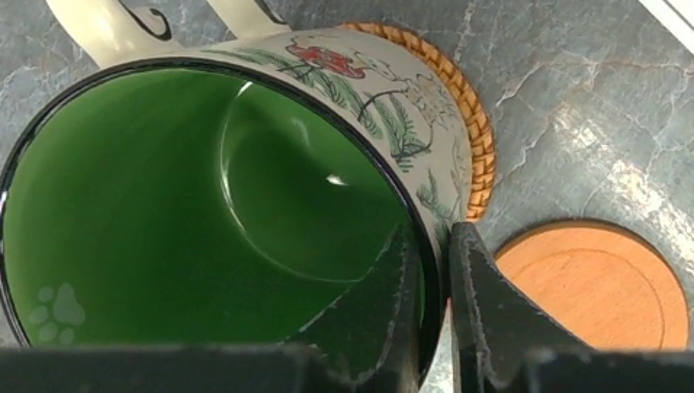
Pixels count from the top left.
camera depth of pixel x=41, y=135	0.143 m
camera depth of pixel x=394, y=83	0.166 m
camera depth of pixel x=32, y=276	0.158 m
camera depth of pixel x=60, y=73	0.293 m
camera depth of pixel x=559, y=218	0.250 m
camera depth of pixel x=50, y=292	0.161 m
